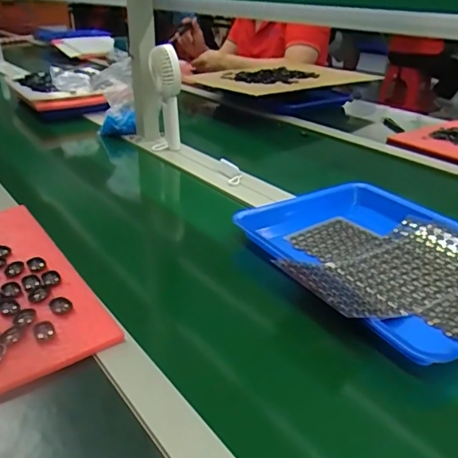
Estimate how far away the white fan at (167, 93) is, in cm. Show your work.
Edge pixels: (164, 44), (169, 150)
True span ≈ 20.9 cm
Span in pixels = √((169 - 164)² + (150 - 44)²) = 106 px
Focal length ≈ 480 px
Depth = focal length × true span / span in pixels = 480 × 20.9 / 106 = 94.6 cm
